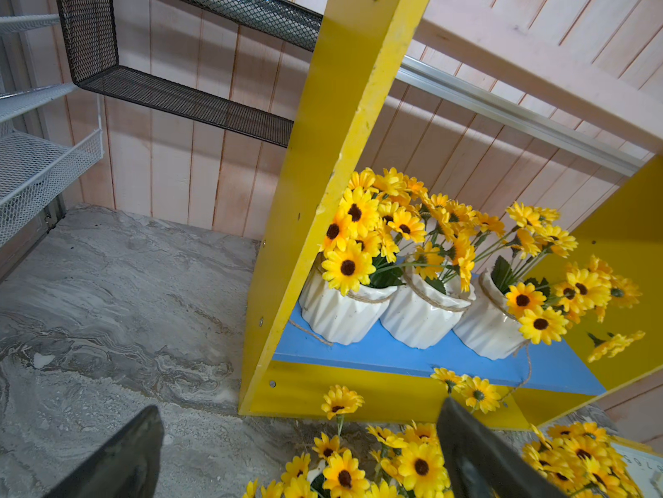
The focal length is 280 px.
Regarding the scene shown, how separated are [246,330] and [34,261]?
33.7 centimetres

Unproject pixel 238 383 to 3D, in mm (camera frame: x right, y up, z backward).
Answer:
(-130, -174, -368)

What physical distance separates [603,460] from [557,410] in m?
0.169

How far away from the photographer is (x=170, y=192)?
507 millimetres

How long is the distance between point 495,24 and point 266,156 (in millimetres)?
425

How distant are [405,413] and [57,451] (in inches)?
16.87

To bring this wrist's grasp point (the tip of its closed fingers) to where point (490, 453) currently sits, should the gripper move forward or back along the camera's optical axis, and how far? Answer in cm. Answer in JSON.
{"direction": "back", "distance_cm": 1.7}

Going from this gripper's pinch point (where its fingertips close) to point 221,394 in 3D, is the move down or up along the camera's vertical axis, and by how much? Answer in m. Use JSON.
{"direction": "down", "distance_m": 0.127}

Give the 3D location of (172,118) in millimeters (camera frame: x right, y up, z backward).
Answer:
(-266, 203, -440)

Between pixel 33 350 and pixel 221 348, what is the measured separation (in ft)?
0.728

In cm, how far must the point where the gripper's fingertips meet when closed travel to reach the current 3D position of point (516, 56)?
17.3

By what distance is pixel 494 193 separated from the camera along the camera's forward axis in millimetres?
646

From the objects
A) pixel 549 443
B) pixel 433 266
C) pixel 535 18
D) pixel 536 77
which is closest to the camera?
pixel 536 77

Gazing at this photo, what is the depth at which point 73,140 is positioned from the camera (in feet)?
1.391

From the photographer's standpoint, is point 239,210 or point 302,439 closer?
point 302,439

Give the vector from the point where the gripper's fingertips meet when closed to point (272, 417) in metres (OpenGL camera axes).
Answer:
(-0.068, -0.154, -0.261)

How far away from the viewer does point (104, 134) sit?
0.431m

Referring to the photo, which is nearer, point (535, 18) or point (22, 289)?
point (22, 289)

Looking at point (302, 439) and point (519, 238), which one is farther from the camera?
point (302, 439)

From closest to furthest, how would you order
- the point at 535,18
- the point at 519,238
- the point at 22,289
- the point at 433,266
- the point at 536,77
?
the point at 536,77, the point at 433,266, the point at 519,238, the point at 22,289, the point at 535,18

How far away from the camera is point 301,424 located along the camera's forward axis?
36.4cm

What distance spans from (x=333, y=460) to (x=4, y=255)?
0.530 m

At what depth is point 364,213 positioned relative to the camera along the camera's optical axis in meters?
0.223

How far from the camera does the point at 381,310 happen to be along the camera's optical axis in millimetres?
293

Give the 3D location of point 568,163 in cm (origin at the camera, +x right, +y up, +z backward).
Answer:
(47.7, 16.1, -63.1)

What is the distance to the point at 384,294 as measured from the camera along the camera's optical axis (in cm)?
27.3

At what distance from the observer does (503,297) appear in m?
0.349
